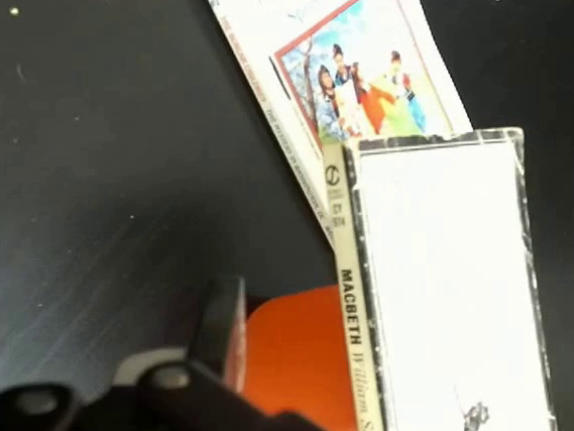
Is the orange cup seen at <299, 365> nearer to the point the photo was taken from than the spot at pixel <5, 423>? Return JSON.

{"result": false}

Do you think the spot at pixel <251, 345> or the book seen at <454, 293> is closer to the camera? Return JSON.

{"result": "book seen at <454, 293>"}

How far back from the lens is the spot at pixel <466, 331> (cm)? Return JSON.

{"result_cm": 26.8}

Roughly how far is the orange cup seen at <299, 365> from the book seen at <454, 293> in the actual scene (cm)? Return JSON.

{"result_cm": 6.9}

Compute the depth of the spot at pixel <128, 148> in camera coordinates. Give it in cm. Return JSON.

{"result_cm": 29.3}

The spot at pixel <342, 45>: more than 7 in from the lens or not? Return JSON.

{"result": true}

